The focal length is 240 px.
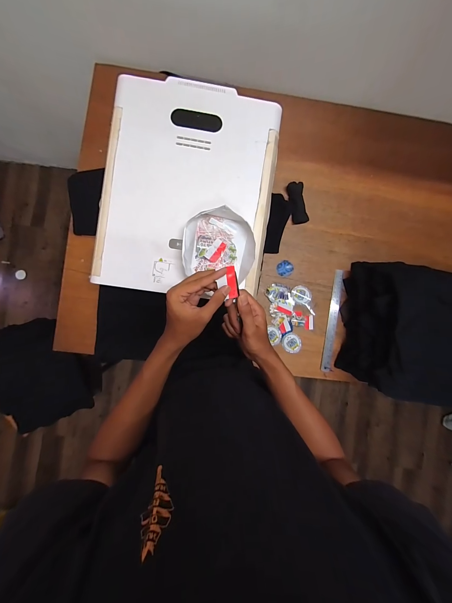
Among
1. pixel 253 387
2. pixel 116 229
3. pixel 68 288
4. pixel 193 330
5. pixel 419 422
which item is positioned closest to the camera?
pixel 193 330

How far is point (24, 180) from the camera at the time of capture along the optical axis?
1527mm

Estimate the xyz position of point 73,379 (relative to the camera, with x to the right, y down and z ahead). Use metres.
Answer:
(-0.616, 0.317, 0.951)

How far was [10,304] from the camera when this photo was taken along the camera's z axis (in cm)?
147.2

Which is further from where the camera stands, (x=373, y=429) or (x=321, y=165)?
(x=373, y=429)

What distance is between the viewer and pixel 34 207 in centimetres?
150.3

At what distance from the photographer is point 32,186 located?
1517 mm

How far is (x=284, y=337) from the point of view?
750 mm

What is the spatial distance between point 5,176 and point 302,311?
6.730 feet

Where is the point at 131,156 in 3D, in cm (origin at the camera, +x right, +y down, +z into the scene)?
(-22.4, -34.3, 55.7)

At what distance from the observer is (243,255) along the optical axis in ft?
1.882

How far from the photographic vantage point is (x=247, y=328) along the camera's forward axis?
394 mm

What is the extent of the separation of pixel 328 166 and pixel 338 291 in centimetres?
41.0

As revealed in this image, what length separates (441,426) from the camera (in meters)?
1.655

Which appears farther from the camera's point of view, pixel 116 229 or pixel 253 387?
pixel 116 229

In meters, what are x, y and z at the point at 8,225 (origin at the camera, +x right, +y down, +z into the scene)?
(-1.377, -0.482, 1.489)

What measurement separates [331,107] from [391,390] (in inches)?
34.93

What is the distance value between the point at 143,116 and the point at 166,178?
6.07 inches

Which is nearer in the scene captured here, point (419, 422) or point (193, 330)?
point (193, 330)

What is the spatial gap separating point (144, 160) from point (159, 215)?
0.133 metres

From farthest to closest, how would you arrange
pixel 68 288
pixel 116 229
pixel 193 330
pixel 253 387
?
pixel 68 288 → pixel 116 229 → pixel 253 387 → pixel 193 330

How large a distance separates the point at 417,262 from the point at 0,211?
2249mm

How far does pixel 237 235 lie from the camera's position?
57.1 cm
